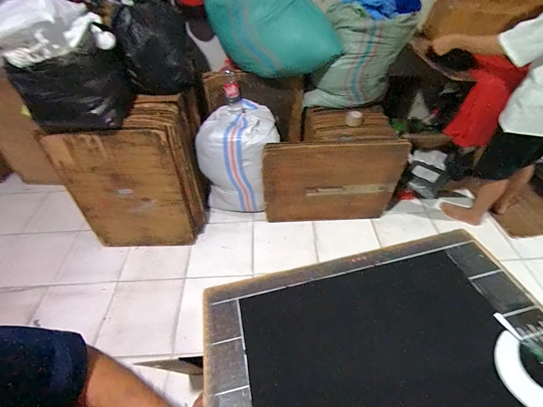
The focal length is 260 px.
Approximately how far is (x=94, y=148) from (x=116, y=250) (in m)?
0.71

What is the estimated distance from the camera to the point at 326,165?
147.2cm

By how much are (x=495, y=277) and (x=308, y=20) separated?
1.36m

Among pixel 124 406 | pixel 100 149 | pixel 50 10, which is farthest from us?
pixel 100 149

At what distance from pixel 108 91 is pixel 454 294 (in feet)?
5.02

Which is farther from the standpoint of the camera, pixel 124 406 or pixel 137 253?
pixel 137 253

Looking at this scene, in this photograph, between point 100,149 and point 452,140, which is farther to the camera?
point 452,140

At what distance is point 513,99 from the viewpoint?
1.22m

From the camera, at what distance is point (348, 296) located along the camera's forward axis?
69.1cm

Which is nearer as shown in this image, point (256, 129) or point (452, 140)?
point (256, 129)

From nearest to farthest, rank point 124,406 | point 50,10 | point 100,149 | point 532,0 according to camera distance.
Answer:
point 124,406
point 50,10
point 100,149
point 532,0

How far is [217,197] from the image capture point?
185.3 centimetres

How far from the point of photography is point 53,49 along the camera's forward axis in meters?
0.97

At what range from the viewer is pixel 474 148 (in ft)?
5.27

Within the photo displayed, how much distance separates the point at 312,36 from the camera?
1.41 metres

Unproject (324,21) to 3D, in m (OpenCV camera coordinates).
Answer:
(0.271, -0.937, 1.348)

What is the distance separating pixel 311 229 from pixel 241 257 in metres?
0.50

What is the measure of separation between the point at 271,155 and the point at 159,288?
1.01 metres

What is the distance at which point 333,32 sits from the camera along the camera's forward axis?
55.61 inches

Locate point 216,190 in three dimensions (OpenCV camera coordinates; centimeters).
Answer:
(-38.5, -8.9, 182.4)

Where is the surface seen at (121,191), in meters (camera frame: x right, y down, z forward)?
(-0.846, -0.066, 1.484)

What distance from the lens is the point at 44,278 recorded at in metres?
1.62

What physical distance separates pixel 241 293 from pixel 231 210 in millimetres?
1225
